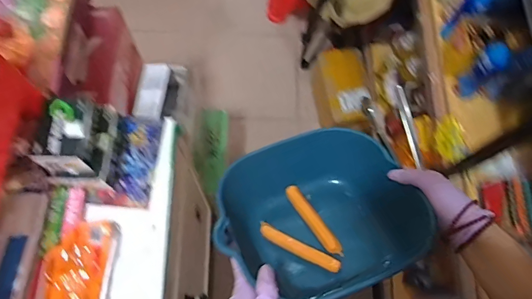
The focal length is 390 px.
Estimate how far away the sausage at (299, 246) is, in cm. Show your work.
Opposite edges: (260, 228), (340, 269)
Physical size ≈ 12.6 cm
Size in pixels = √((340 − 260)² + (269 − 228)²) = 90 px
Distance from the camera = focal length × physical size ÷ size in pixels = 390 × 12.6 ÷ 90 = 54.6 cm
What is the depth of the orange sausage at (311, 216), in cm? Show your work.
Opposite edges: (288, 186), (341, 256)
Physical size ≈ 13.1 cm
Size in pixels = √((341 − 288)² + (256 − 186)²) = 88 px
Distance from the camera = focal length × physical size ÷ size in pixels = 390 × 13.1 ÷ 88 = 58.1 cm
